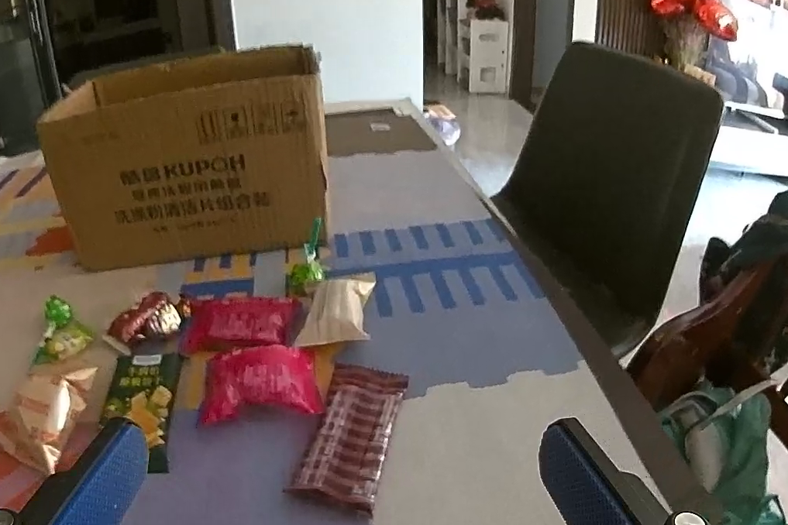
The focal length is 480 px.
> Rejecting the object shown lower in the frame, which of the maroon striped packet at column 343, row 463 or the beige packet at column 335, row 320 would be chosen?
the beige packet
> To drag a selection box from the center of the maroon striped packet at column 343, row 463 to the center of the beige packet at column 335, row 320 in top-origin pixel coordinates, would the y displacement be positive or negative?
negative
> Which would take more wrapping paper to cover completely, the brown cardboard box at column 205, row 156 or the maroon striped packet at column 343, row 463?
the brown cardboard box
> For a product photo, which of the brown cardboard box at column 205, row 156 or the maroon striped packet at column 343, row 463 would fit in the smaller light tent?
the maroon striped packet
